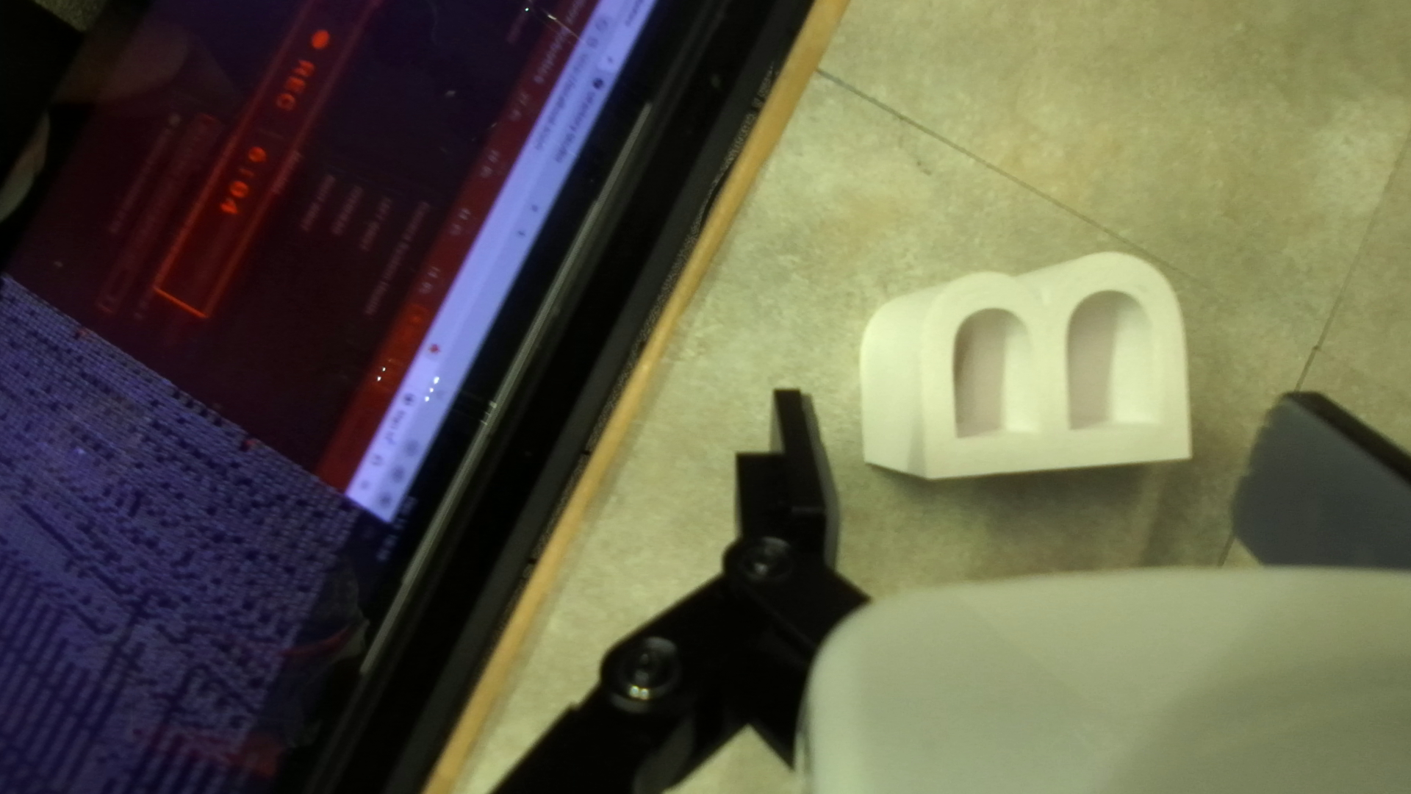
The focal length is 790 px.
If the screen at pixel (294, 220) drifted to the left in the image, would it gain clearance from the white two-hollowed block at pixel (912, 383)?
Answer: Yes
If the image is rotated 180 degrees, which side of the white two-hollowed block at pixel (912, 383) does the screen at pixel (294, 220) end up on: left or right?
Answer: Right
